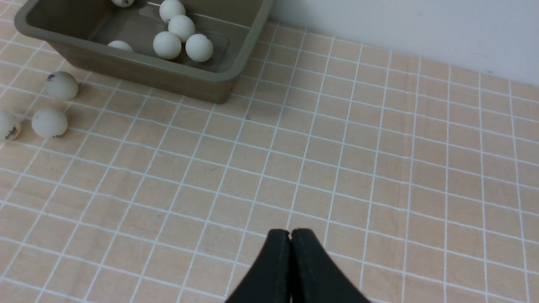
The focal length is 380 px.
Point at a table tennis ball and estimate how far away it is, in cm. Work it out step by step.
Pixel: (49, 120)
Edge pixels: (47, 108), (51, 137)
Size in pixels = sqrt((51 - 47)^2 + (137 - 108)^2) = 29 px
Real size: about 3.7 cm
Depth = focal length * real size / size in pixels = 380 * 3.7 / 29 = 48.5 cm
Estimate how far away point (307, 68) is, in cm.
59.6
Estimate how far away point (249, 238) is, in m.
0.45
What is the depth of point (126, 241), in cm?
44.2
